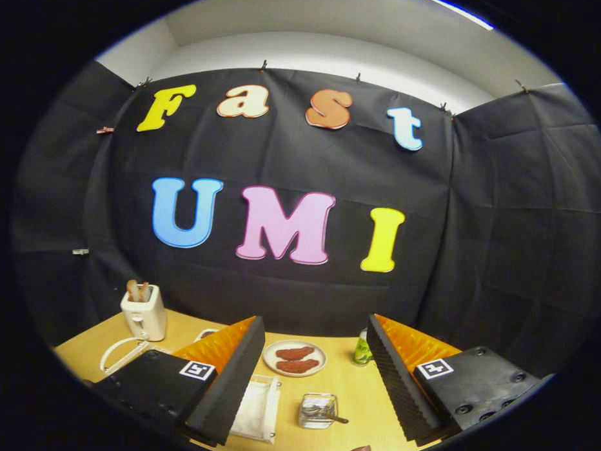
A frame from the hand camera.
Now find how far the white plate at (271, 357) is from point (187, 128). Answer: About 107 centimetres, straight-line.
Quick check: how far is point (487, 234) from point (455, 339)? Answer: ~58 centimetres
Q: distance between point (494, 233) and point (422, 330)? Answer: Around 66 centimetres.
